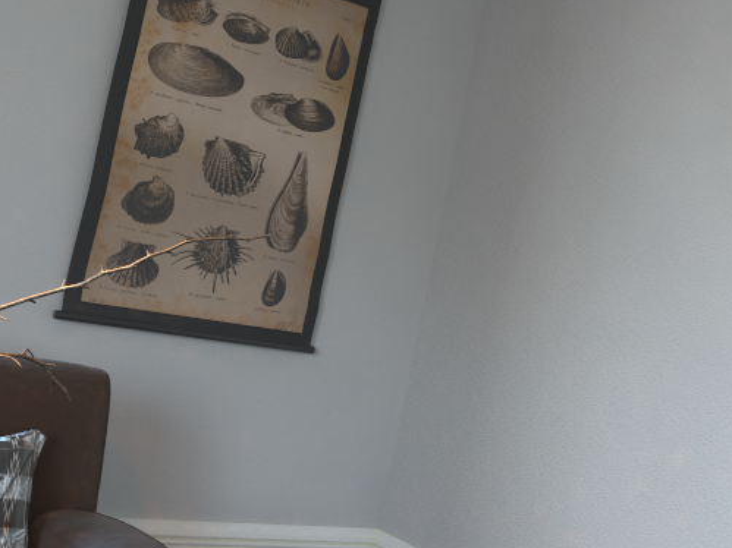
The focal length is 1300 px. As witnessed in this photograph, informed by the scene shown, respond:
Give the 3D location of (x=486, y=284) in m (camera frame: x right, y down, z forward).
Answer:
(0.36, 0.03, 3.90)

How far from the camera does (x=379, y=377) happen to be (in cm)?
409

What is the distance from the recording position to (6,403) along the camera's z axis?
284cm

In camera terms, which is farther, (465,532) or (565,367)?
(465,532)

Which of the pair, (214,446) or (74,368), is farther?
(214,446)

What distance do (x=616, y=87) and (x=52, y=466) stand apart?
178 centimetres

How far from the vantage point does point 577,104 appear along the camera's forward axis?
3681 mm

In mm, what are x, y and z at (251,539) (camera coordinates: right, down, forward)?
(-329, 776, 3898)

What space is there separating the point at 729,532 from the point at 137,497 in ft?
5.36

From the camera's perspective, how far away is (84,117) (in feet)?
11.5

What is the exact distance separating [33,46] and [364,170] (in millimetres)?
1055

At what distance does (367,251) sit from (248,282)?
425 mm

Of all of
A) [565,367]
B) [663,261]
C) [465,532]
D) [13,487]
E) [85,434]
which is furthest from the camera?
[465,532]

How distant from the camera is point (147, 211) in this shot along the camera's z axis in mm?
3577

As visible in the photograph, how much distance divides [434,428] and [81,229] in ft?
4.03

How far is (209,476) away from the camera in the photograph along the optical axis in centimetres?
382

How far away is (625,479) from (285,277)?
1.16 m

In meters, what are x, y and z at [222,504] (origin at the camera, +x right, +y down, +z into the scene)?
(-0.41, 0.66, 3.85)

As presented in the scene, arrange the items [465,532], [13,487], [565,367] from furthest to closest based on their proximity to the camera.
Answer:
[465,532] → [565,367] → [13,487]

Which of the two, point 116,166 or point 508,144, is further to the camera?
point 508,144

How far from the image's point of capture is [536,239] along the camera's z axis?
3739 mm

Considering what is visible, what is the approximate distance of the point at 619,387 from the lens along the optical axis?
3370mm

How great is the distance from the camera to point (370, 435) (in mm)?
4102
